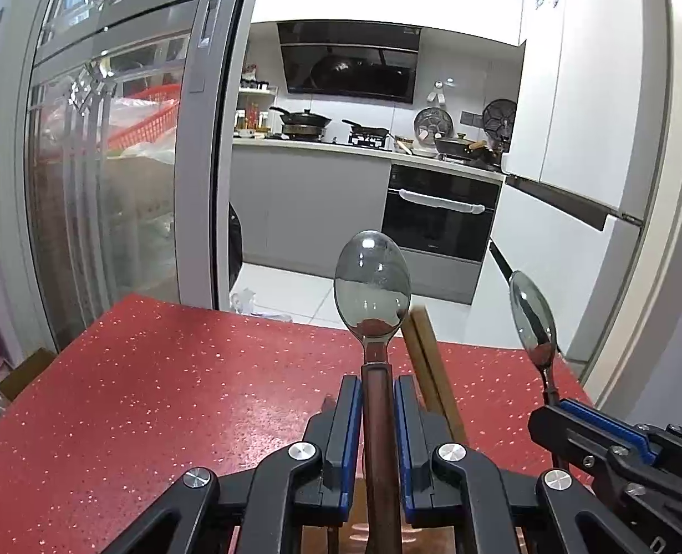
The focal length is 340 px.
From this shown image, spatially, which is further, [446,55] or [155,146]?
[446,55]

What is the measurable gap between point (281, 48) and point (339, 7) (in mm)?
499

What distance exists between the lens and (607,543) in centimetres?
3.6

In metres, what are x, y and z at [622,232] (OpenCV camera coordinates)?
(0.445, -0.080, 0.409)

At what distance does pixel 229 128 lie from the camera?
1.536 feet

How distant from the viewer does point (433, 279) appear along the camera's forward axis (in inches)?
74.94

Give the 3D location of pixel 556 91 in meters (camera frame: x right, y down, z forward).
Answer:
(0.556, -0.514, 0.683)

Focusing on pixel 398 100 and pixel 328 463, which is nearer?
pixel 328 463

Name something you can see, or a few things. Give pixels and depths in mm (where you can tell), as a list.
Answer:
- glass cabinet (98,196)
- brown-handled metal spoon (372,296): 134 mm
- red speckled table (153,418): 301 mm

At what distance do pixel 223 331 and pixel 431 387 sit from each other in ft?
1.310

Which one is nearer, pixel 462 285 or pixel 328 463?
pixel 328 463

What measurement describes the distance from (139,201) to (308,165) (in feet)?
4.392

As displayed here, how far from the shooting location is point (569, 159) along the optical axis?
606 mm

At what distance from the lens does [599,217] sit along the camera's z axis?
1.513 feet

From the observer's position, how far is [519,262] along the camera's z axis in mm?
884

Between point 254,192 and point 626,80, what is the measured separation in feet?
6.277

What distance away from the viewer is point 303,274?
2084 mm

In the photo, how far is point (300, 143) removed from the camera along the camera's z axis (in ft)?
5.906
